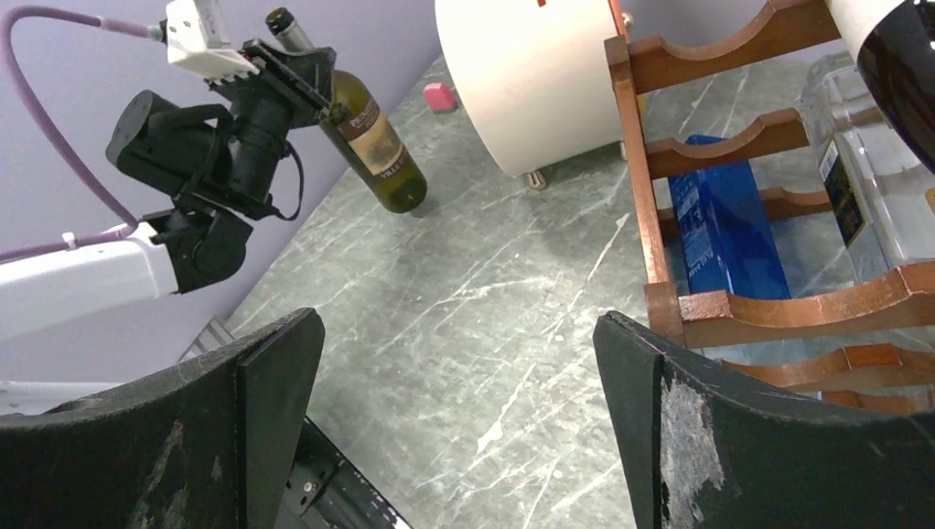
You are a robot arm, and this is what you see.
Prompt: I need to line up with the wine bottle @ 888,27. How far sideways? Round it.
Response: 21 centimeters to the right.

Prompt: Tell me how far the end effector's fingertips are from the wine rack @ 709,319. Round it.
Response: 14 centimeters.

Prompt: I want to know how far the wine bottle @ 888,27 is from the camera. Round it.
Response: 24 centimeters.

